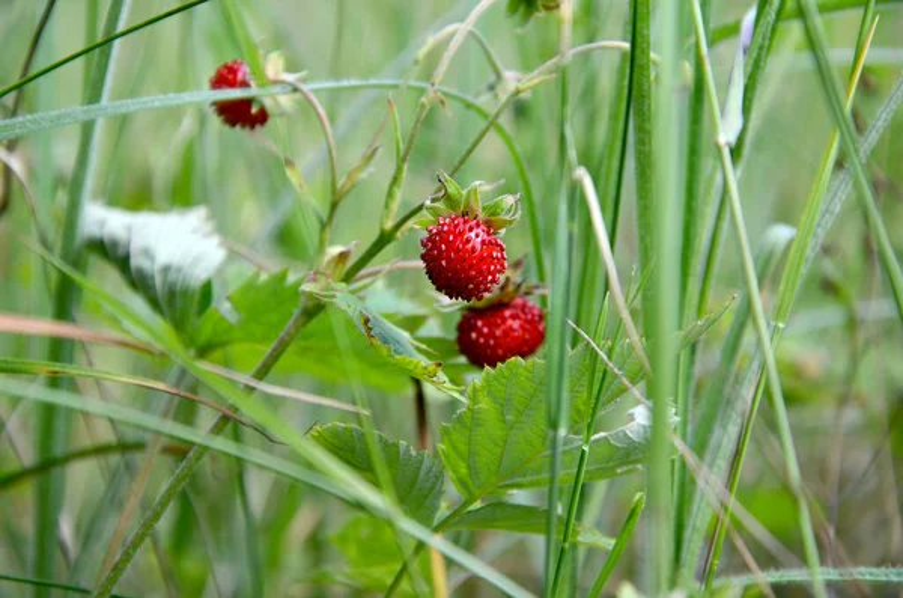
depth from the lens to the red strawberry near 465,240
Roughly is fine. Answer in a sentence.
Seen from the camera, the red strawberry near 465,240 lies at a depth of 7 inches.
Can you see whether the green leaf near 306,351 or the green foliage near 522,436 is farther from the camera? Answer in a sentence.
Seen from the camera, of the green leaf near 306,351 and the green foliage near 522,436 the further one is the green leaf.
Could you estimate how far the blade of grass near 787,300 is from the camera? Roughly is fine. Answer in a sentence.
From the look of it, the blade of grass near 787,300 is 7 inches from the camera.
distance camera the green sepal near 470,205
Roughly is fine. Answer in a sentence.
In camera coordinates, the green sepal near 470,205 has a depth of 7 inches.
